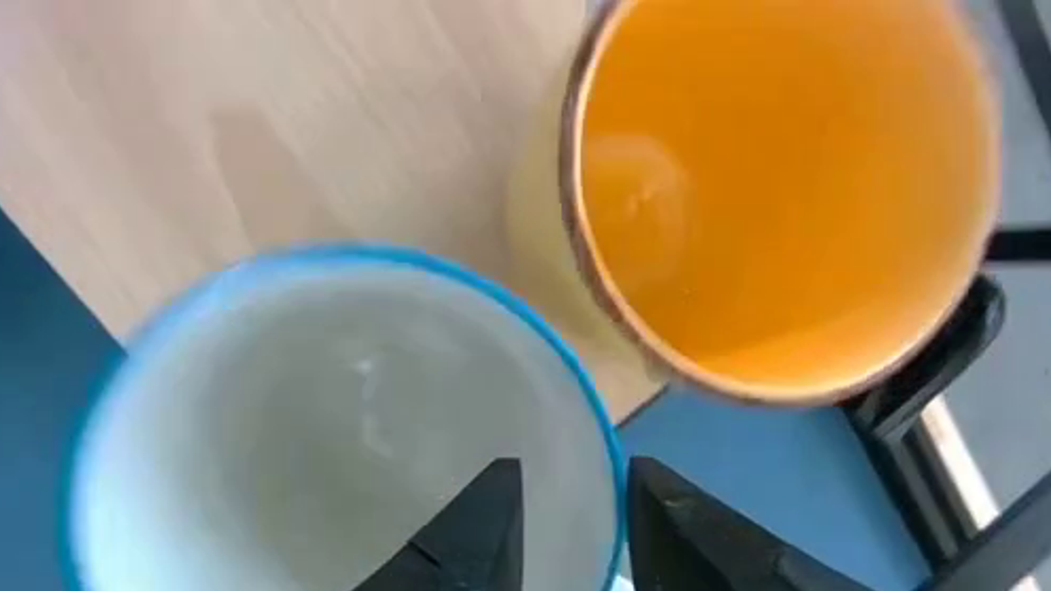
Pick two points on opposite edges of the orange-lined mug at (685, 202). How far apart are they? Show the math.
Physical size ≈ 13.1 cm
Edges: (509, 202), (996, 202)
Size in pixels = 996 - 509 = 487 px
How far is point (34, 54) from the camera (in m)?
0.188
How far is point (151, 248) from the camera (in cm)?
19.9
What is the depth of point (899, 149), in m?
0.150
